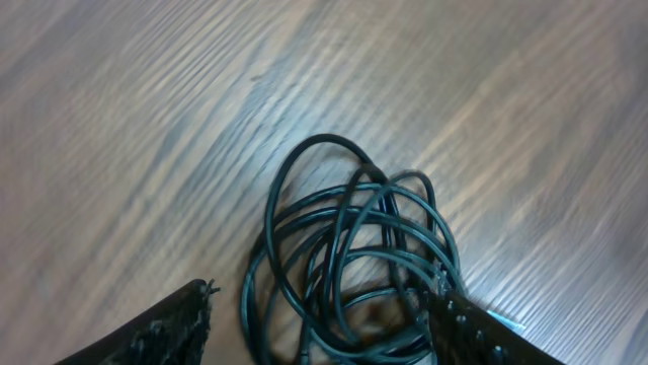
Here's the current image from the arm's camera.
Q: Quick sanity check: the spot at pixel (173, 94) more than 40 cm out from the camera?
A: nope
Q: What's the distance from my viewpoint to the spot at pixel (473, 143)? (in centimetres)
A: 20.3 cm from the camera.
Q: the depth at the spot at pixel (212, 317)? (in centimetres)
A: The spot at pixel (212, 317) sits about 18.7 cm away.
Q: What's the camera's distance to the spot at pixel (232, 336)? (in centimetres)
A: The camera is 18.7 cm from the spot at pixel (232, 336).
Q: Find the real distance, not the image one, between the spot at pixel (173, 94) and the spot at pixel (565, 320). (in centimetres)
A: They're about 27.3 cm apart.
